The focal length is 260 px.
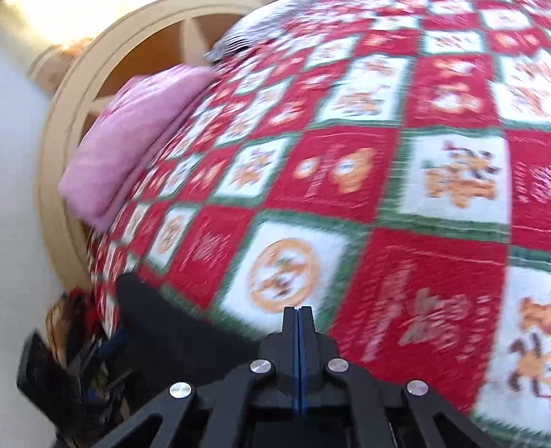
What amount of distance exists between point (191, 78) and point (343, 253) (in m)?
0.73

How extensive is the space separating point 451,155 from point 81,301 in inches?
42.19

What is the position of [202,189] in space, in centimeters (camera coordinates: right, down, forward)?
(-8.9, -4.3, 30.1)

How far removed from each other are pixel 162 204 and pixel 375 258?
0.34 meters

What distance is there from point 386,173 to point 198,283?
0.564 ft

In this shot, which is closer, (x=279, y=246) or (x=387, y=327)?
(x=387, y=327)

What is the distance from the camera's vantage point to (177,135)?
59.1 centimetres

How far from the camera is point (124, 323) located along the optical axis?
216 mm

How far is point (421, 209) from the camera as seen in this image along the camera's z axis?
0.430 feet

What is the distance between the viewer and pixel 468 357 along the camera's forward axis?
78mm

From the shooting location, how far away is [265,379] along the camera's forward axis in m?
0.07

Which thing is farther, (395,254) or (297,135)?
(297,135)

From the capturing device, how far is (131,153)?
1.869ft

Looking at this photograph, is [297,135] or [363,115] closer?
[363,115]

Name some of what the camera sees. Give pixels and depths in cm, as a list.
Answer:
- pants (157, 315): 18.4 cm

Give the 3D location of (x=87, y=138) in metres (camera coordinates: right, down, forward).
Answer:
(-0.558, -0.264, 0.579)

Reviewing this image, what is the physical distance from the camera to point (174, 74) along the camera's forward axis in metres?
0.65

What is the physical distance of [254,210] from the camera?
209 millimetres
